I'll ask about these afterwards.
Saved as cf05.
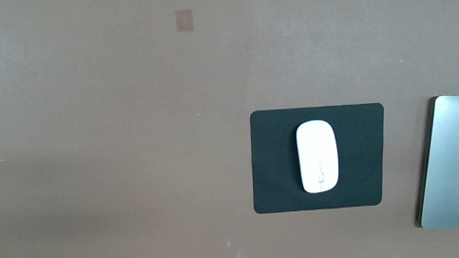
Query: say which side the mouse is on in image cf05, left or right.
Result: right
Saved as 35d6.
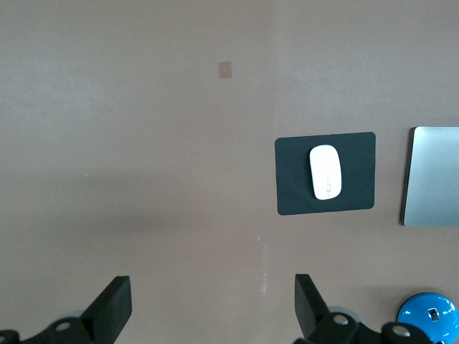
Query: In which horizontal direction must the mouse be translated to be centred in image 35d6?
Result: left
